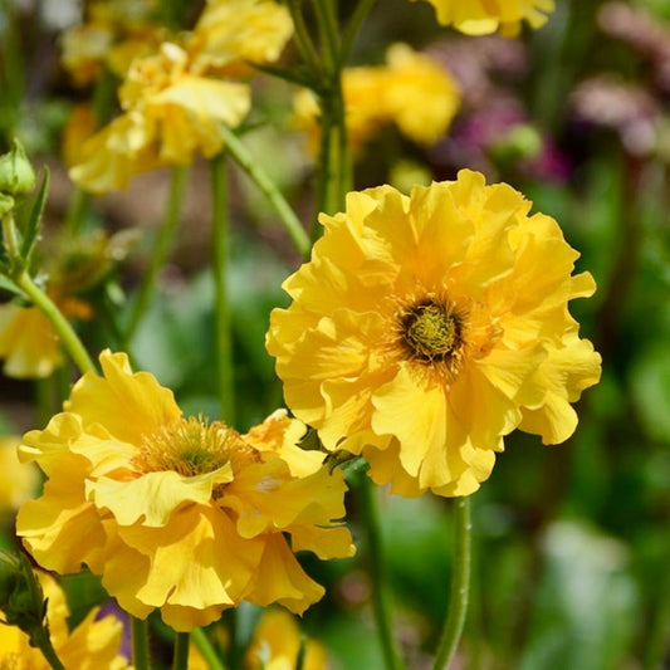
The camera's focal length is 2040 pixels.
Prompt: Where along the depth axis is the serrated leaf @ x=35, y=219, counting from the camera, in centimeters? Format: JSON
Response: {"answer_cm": 25.0}

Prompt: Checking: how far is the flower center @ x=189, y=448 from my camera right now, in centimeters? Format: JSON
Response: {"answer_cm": 23.2}

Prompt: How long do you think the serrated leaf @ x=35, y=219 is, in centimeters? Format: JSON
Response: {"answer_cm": 1.2}

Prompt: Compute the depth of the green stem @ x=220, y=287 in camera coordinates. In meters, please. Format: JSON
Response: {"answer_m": 0.308}

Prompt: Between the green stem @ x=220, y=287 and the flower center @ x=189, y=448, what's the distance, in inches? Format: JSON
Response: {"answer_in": 3.1}

